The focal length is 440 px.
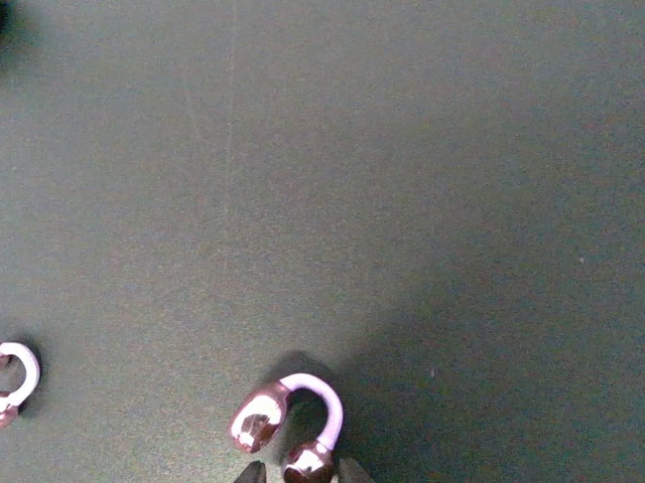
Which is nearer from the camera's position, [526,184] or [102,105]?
[526,184]

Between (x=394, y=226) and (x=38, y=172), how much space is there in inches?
5.01

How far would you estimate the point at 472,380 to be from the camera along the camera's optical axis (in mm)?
105

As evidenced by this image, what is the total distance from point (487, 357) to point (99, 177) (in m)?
0.13

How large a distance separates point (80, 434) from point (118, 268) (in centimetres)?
5.5

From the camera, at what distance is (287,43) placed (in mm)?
126

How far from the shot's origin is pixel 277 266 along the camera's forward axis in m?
0.12

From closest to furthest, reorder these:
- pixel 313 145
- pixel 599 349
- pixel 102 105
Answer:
1. pixel 599 349
2. pixel 313 145
3. pixel 102 105

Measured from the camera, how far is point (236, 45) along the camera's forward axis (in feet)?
0.43

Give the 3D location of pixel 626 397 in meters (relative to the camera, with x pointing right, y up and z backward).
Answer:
(0.064, -0.033, -0.097)

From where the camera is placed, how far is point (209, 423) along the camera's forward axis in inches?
4.79

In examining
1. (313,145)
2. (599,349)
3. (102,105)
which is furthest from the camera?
(102,105)

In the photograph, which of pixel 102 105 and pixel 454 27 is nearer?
pixel 454 27

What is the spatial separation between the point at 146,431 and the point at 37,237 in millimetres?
78

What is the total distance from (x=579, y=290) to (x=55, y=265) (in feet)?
0.51

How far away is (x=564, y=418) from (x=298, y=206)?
80 mm

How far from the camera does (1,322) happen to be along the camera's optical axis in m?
0.15

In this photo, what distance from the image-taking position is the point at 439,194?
4.36 inches

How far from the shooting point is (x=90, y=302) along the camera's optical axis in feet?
0.45

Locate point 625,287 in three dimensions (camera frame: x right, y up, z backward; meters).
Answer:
(0.065, -0.010, -0.099)

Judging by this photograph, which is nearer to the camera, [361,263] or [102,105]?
[361,263]

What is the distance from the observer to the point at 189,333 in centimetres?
12.6

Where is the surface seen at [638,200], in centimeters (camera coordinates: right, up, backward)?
(6.9, 0.9, -10.0)
